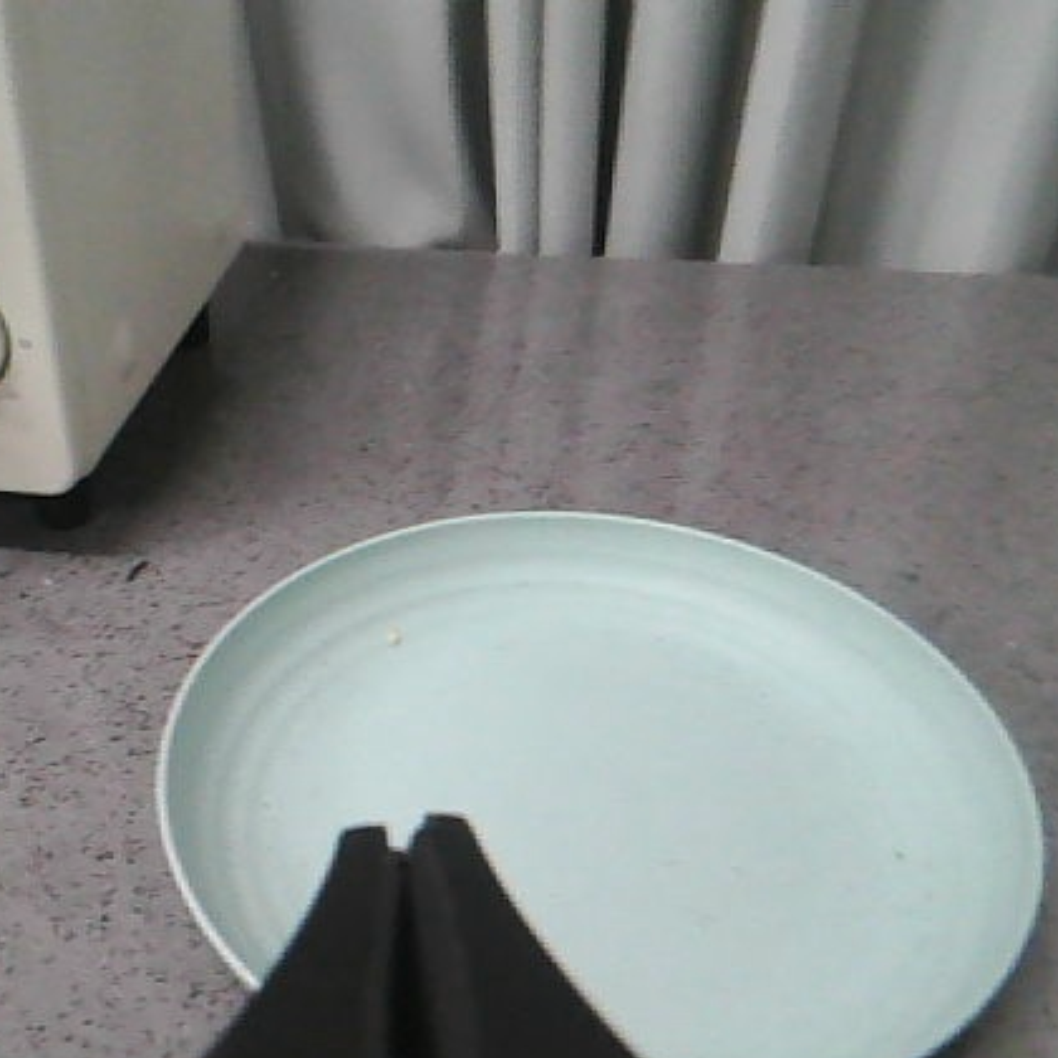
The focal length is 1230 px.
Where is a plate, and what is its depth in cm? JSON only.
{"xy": [746, 804], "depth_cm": 30.5}
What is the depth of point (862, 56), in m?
0.585
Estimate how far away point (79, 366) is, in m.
0.365
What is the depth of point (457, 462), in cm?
45.1
